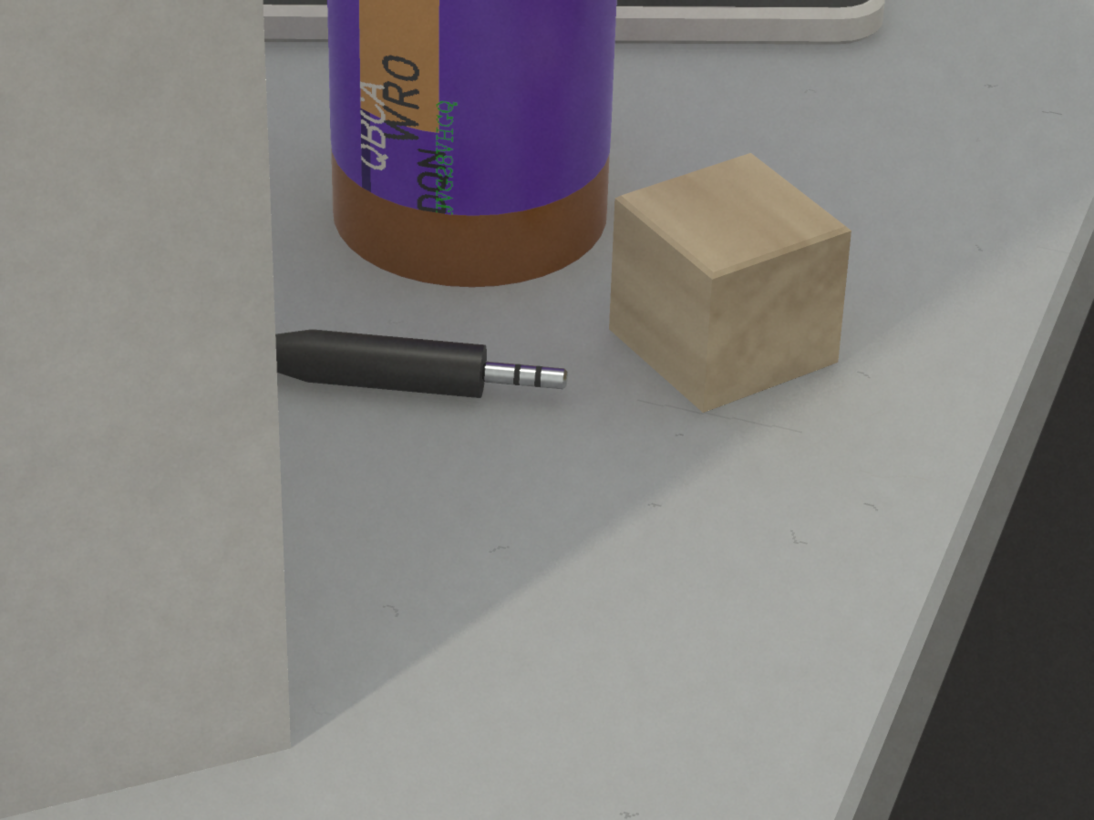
Question: Estimate the camera's range to the plug. (Unit: cm) Reply in plain English.
Answer: The plug is at a depth of 48.8 centimetres.

Question: I'd like to know the width of the cube. (Unit: cm) Reply in plain English.
Answer: Side to side, the width of the cube is about 4.5 centimetres.

Question: How far into the scene is the cube, counting from the camera, in cm? Reply in plain English.
Answer: In this image, the depth of the cube is roughly 47.7 centimetres.

Question: Could you work out the distance between the cube at [727, 281] and the plug at [402, 363], in cm? Reply in plain English.
Answer: The 3D distance between the cube at [727, 281] and the plug at [402, 363] comes to 5.6 centimetres.

